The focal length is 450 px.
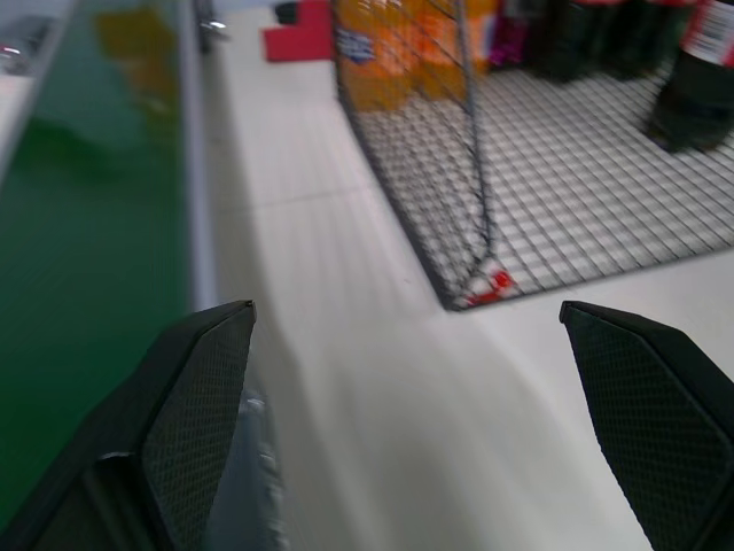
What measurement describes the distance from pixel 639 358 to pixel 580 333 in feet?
0.07

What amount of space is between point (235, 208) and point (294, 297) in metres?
0.09

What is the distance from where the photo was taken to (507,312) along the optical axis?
9.53 inches

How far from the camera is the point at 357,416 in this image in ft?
0.67

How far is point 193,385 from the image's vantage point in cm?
6.9

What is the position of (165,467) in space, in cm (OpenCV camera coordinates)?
(-2.7, 2.5, 6.0)

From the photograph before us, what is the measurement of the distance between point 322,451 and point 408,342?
6.9 centimetres

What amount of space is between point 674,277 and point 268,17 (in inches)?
19.84

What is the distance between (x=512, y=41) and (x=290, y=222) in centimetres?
28.2

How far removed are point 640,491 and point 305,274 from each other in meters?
0.21

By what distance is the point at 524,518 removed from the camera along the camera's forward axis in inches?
6.86

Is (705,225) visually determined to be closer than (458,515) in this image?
No

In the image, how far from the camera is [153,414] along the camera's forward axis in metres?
0.06

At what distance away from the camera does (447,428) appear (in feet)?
0.66

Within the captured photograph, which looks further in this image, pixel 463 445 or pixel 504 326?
pixel 504 326

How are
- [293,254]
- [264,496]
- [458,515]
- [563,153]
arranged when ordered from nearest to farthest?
[264,496] < [458,515] < [293,254] < [563,153]

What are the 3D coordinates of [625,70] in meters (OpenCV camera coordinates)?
(0.238, -0.191, 0.415)

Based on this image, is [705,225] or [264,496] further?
[705,225]

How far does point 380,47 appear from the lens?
33.8cm

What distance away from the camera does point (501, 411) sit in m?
0.20

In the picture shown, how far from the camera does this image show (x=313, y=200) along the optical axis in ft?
1.02

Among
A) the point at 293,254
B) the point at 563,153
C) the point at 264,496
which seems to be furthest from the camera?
the point at 563,153

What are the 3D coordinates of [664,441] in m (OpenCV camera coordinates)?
(0.045, 0.025, 0.068)
